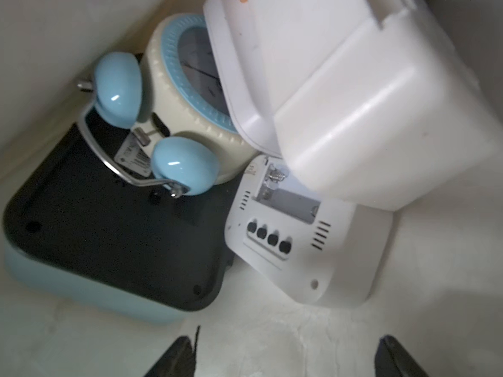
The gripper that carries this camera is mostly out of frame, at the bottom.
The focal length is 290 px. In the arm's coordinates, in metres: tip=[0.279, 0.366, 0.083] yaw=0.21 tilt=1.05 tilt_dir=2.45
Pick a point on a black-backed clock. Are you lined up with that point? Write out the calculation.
Black-backed clock: at (103, 228)
Where the gripper would land if lowered straight down: (355, 342)
Error right in the picture ~ -0.084 m
Error up in the picture ~ 0.044 m
Picture right, in the arm's axes = (cos(yaw), sin(yaw)) = (cos(0.21), sin(0.21)) = (0.978, 0.208)
Picture up, in the arm's axes = (-sin(yaw), cos(yaw)) = (-0.208, 0.978)
Move = error right * picture right + error up * picture up = -0.084 * (0.978, 0.208) + 0.044 * (-0.208, 0.978) = (-0.091, 0.026) m
New position = tip + move = (0.279, 0.366) + (-0.091, 0.026) = (0.188, 0.392) m
Length of the move = sqrt((-0.091)**2 + 0.026**2) = 0.095 m
Lined up (within 0.02 m)? 0.095 >= 0.02, so no
